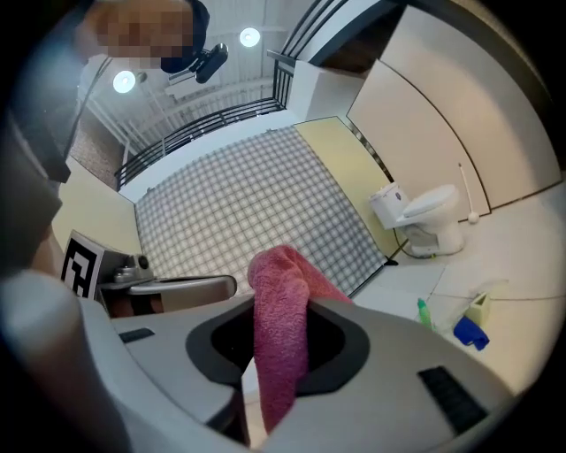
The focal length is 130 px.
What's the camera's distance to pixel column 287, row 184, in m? 1.085 metres
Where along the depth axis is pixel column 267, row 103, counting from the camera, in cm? 233.8 centimetres
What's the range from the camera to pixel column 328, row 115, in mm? 1879 millimetres
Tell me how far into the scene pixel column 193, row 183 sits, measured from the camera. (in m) 1.007 metres
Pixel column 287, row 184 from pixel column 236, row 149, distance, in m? 0.610 metres
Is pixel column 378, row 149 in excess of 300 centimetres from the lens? Nope
